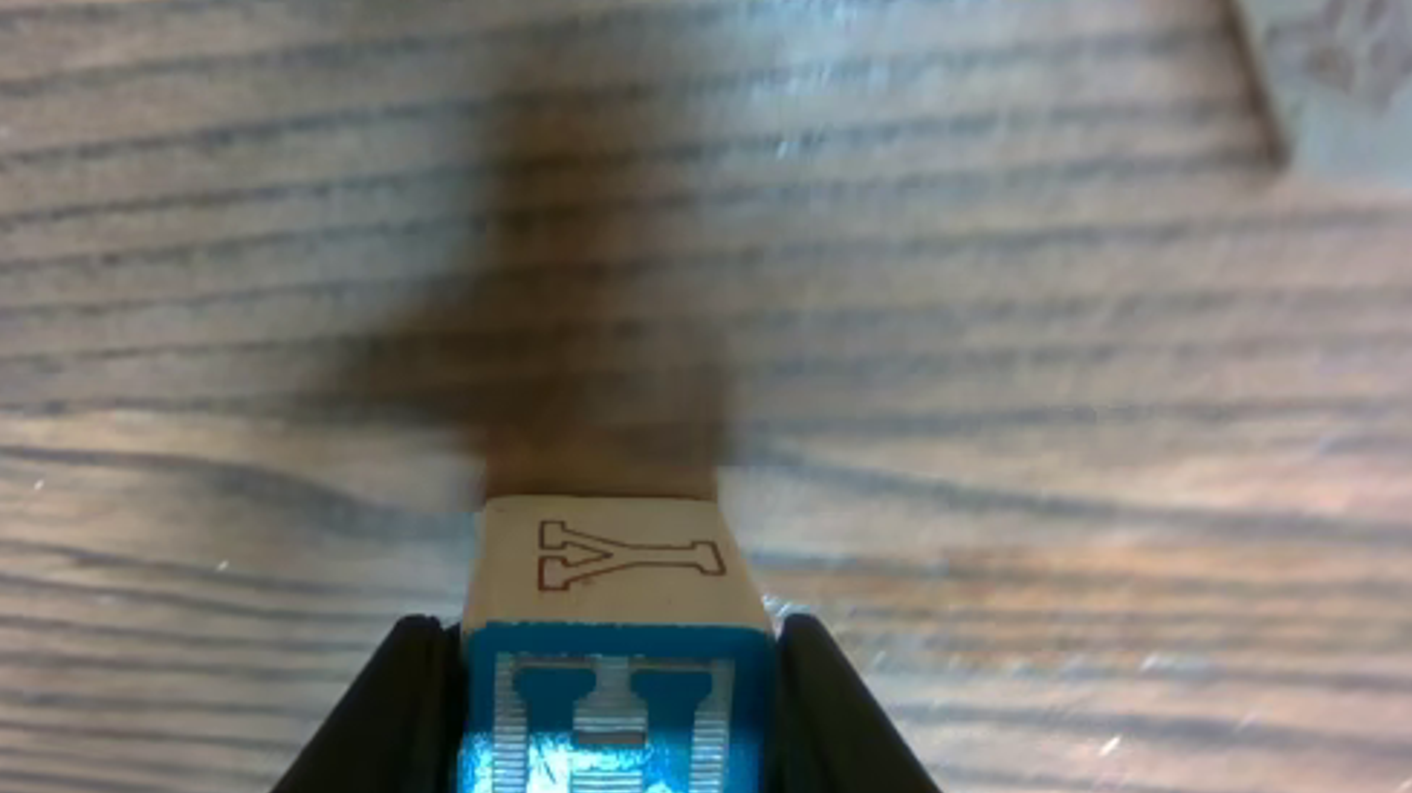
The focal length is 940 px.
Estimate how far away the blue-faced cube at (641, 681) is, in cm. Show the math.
Real span ≈ 2.6 cm
Edges: (468, 677), (769, 685)
Span in pixels = sqrt((769 - 468)^2 + (685 - 677)^2) = 301 px
Distance from the camera = focal length * real span / span in pixels = 940 * 2.6 / 301 = 8.1 cm
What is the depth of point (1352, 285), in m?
0.11
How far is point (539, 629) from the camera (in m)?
0.08
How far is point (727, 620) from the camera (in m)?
0.08
